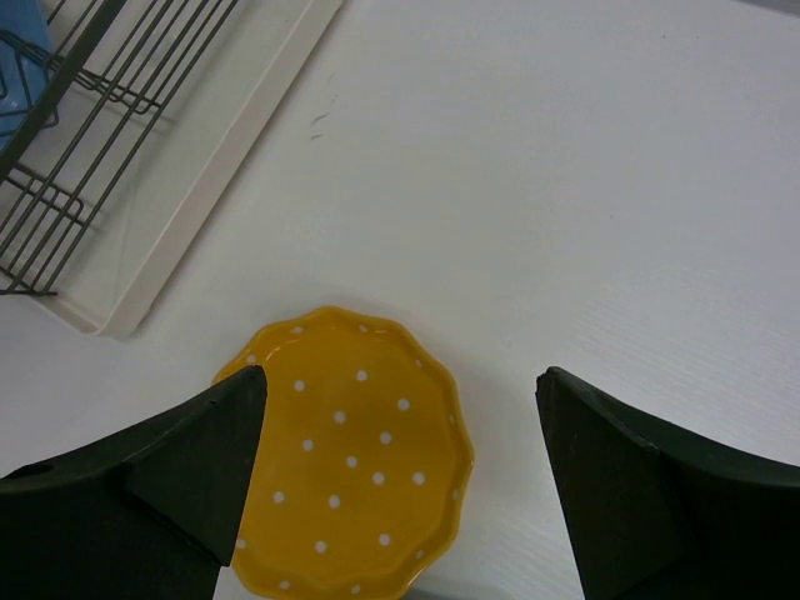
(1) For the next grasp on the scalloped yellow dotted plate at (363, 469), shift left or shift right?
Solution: Left, judging by the image.
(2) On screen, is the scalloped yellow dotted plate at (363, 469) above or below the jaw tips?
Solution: The scalloped yellow dotted plate at (363, 469) appears below the jaw tips in the camera image.
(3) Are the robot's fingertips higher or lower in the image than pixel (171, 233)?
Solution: The robot's fingertips are lower in the image.
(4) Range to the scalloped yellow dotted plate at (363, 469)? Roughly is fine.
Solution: It's about 33 cm away.
